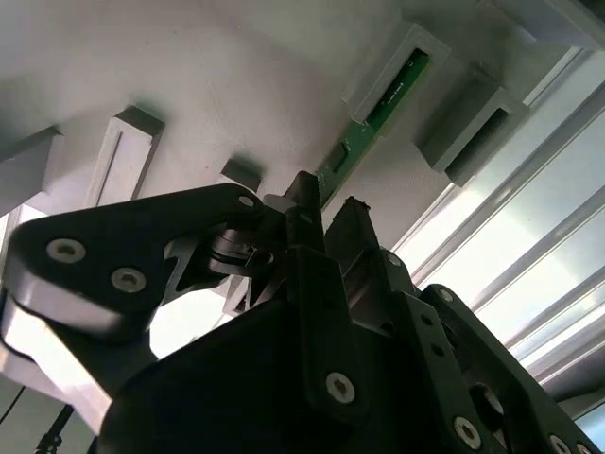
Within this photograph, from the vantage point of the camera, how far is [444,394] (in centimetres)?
7.3

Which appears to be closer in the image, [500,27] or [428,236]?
[500,27]

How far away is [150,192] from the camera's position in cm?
17.5

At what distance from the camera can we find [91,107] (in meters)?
0.156

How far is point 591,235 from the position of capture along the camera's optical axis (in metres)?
0.184

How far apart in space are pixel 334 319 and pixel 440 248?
0.130 meters

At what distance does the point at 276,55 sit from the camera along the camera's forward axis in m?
0.142

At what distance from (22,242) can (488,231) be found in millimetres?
186

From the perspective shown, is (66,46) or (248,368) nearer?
(248,368)

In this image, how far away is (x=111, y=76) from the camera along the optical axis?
0.148 metres

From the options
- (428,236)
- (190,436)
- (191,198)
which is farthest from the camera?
(428,236)

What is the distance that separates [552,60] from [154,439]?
17.0 cm

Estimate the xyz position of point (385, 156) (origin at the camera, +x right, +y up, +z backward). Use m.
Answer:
(0.036, 0.029, -0.160)

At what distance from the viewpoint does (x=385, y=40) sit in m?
0.138

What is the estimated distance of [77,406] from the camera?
6.7 centimetres

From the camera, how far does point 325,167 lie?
15.8 cm

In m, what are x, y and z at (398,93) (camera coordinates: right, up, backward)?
(0.032, 0.044, -0.124)

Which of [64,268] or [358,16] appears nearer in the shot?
[64,268]

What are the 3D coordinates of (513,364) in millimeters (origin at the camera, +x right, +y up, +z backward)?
(58, -38, -101)

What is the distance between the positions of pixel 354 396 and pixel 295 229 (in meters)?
0.056

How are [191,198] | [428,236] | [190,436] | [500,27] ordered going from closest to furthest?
[190,436], [191,198], [500,27], [428,236]

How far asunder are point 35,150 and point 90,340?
0.123 metres

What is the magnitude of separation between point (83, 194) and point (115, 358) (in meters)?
0.135
